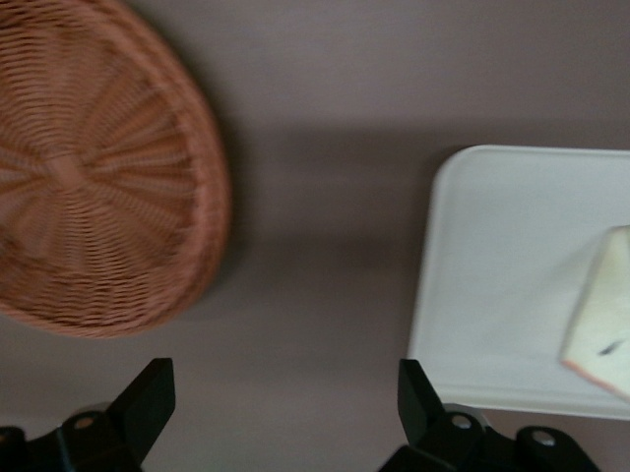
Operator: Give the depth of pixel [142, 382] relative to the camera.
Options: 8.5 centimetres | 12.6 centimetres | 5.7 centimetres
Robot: 12.6 centimetres
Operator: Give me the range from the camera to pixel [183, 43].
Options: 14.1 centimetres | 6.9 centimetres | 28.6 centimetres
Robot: 28.6 centimetres
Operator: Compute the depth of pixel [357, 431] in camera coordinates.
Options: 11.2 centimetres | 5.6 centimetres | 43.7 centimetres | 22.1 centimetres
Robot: 43.7 centimetres
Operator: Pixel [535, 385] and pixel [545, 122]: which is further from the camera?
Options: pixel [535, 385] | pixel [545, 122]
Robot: pixel [535, 385]
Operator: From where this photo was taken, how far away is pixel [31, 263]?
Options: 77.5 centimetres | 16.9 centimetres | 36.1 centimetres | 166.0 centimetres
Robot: 36.1 centimetres
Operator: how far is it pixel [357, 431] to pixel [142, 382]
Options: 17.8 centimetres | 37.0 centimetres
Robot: 37.0 centimetres
